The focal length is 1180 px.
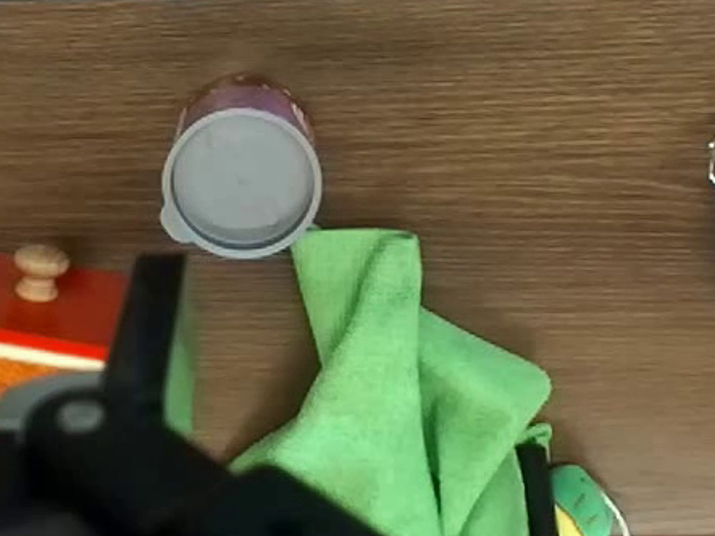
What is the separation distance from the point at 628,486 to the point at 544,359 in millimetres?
86

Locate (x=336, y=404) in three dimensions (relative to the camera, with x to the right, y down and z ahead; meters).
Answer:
(-0.010, 0.062, 0.554)

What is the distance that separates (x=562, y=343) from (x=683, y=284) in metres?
0.07

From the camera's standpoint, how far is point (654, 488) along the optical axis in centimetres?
62.4

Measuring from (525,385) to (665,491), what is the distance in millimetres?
107

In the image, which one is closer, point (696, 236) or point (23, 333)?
point (23, 333)

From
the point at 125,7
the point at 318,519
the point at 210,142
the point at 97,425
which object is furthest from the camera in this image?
the point at 125,7

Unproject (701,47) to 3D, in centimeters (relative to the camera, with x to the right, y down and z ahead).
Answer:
(15.6, -10.0, 53.5)

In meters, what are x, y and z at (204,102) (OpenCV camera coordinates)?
(-0.065, -0.071, 0.497)

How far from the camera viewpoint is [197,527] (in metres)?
0.10

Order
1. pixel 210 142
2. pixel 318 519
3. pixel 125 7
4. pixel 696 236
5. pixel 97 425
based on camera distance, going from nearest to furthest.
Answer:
1. pixel 318 519
2. pixel 97 425
3. pixel 210 142
4. pixel 125 7
5. pixel 696 236

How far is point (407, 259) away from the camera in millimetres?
554

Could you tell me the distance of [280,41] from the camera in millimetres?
528

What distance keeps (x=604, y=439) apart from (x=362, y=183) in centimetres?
18.4

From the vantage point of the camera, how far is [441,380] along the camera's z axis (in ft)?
1.87

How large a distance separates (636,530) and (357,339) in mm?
196

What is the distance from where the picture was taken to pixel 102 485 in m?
0.11

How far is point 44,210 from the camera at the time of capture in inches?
21.56

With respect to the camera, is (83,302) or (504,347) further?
(504,347)

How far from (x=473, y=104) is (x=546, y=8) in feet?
0.18

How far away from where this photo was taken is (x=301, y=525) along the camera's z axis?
95 mm

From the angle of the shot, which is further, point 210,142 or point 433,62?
point 433,62

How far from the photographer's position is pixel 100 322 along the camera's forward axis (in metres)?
0.52
